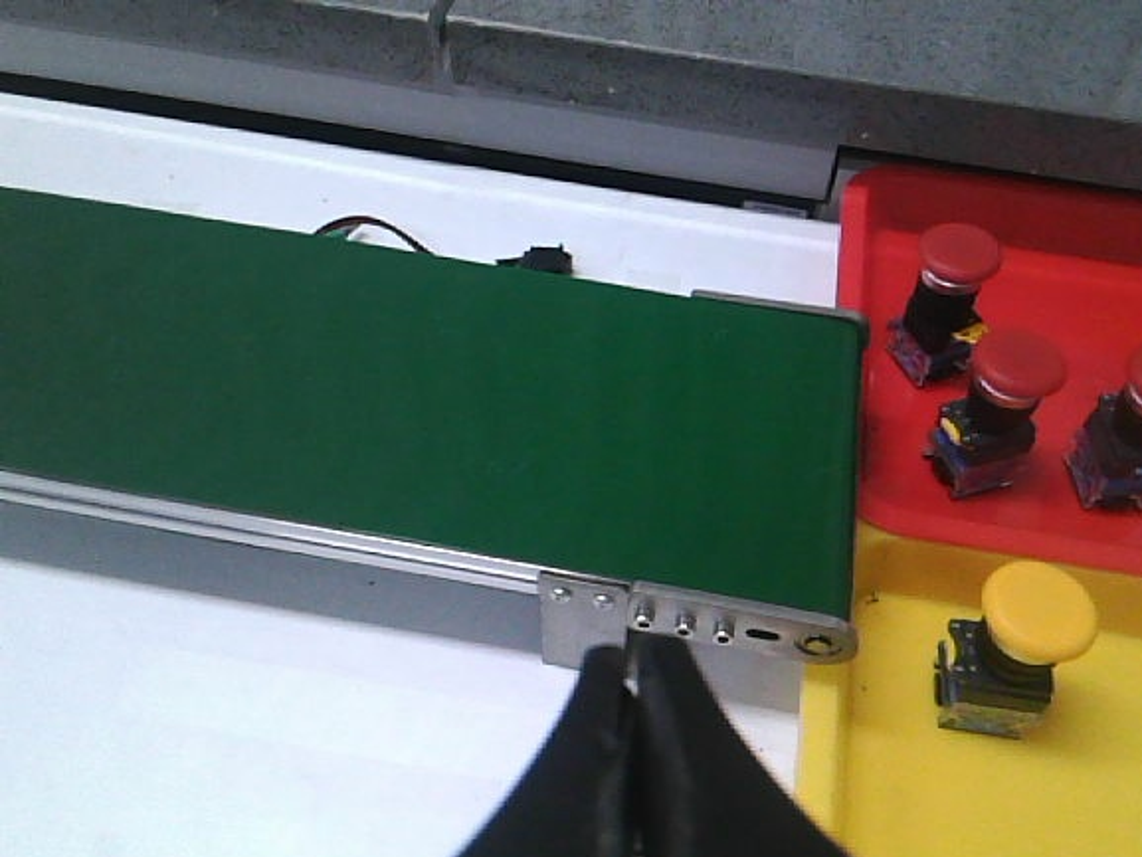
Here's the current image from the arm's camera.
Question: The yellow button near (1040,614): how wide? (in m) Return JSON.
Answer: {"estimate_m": 0.035}

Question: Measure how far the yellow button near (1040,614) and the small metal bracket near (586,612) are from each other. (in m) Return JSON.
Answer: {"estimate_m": 0.156}

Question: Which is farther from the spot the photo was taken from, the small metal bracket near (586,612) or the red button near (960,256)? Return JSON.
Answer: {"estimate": "red button"}

